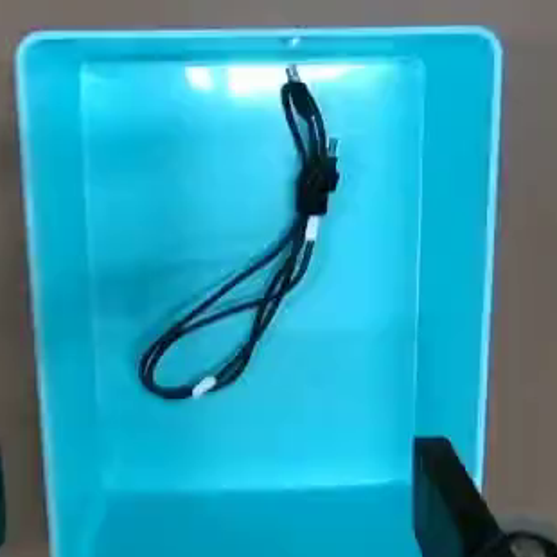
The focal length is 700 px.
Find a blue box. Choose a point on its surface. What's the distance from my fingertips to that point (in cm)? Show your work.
Where the fingertips would meet: at (213, 444), depth ≈ 15.6 cm
Blue box: at (259, 493), depth ≈ 48.4 cm
Ahead = object depth − fingertip depth = 48.4 − 15.6 = 32.8 cm
Right of the fingertips ≈ 1.4 cm
Down from the fingertips ≈ 15.0 cm
Straight-line distance = √(ahead² + right² + down²) = √(32.8² + 1.4² + 15.0²) = 36.1 cm
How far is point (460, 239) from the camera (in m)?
0.399
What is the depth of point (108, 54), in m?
0.403
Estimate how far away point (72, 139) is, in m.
0.424
